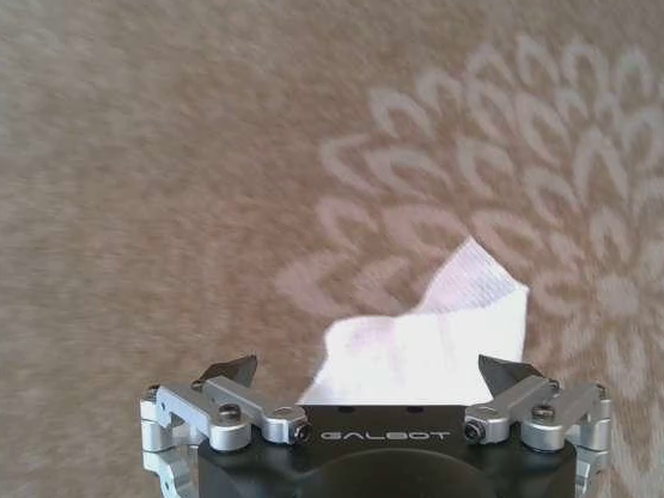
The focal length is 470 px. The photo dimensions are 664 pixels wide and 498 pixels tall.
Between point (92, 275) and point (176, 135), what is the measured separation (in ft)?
0.357

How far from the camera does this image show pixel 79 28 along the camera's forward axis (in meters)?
0.348

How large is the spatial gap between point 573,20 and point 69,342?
0.449 m

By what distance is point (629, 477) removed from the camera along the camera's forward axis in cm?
27.7

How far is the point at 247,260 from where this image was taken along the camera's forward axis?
0.302 meters

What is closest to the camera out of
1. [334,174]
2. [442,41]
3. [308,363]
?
[308,363]

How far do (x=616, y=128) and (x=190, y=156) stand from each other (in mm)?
321

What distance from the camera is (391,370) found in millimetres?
273

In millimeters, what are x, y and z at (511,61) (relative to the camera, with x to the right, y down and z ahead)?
(143, -149, 369)

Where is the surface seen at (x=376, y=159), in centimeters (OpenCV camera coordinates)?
(3.2, -6.3, 33.2)

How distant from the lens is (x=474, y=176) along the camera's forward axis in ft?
1.095

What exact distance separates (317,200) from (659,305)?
0.811ft

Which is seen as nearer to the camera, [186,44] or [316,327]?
[316,327]

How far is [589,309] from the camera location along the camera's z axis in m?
0.309

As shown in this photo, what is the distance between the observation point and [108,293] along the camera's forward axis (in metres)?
0.289

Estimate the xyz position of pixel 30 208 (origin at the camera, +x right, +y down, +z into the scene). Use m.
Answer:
(-0.192, -0.026, 0.302)

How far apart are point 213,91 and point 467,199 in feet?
0.645

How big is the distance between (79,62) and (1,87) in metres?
0.053

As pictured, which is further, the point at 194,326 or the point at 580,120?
the point at 580,120

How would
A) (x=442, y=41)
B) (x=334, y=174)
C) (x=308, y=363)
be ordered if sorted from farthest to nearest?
(x=442, y=41)
(x=334, y=174)
(x=308, y=363)

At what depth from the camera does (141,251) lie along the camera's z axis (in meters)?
0.299

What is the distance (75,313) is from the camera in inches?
11.18

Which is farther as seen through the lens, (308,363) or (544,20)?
(544,20)
